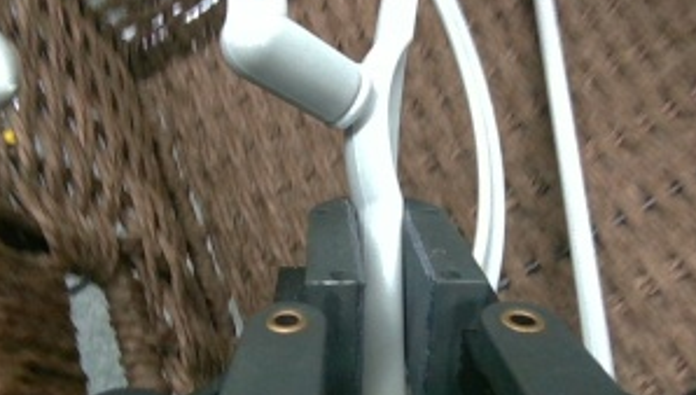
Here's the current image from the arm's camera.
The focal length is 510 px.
Please identify which of the spot at (624,314) and the spot at (195,115) is nearest the camera.
1) the spot at (195,115)
2) the spot at (624,314)
2

Need depth of the spot at (68,370) from the camera.
1) 11 centimetres
2) 5 centimetres
1

Is the spot at (166,321) less than 36 centimetres away from where the picture was taken?
1) No
2) Yes
2

More than 30 centimetres between the camera and the spot at (529,211)?
1) No
2) Yes
1

How far is the spot at (195,115) from the spot at (683,363)?
1) 21 centimetres
2) 10 centimetres
1

